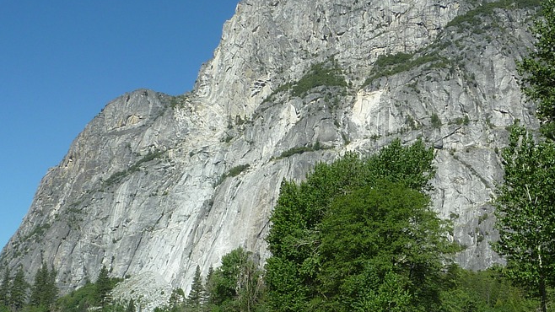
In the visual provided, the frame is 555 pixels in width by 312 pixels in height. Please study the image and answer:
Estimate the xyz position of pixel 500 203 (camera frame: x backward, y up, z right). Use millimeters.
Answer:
(-33629, -2768, 12958)

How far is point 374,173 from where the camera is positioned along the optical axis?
5870cm

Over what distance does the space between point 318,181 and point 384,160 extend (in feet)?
25.9

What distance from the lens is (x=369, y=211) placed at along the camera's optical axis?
49.0 metres

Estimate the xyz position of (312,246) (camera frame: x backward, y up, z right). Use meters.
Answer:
(-56.73, -8.69, 3.42)

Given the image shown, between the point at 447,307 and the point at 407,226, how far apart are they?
10.8 metres

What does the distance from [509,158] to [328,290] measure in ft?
77.2

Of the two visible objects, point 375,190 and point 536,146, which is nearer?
point 536,146

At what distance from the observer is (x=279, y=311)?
6155cm

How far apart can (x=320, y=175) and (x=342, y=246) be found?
1521 centimetres

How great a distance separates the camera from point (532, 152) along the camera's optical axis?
3203 cm

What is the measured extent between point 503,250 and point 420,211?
17459 millimetres

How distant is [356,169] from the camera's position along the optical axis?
2420 inches

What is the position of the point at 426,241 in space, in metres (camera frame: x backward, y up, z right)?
(-47.55, -6.98, 12.14)

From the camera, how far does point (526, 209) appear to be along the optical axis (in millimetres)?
30456

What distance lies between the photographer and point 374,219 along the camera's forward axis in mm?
48605

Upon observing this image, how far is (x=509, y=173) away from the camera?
3296 centimetres

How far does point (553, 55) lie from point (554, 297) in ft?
48.2

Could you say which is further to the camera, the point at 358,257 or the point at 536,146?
the point at 358,257

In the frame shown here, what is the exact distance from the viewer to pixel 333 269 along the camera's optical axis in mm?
49894
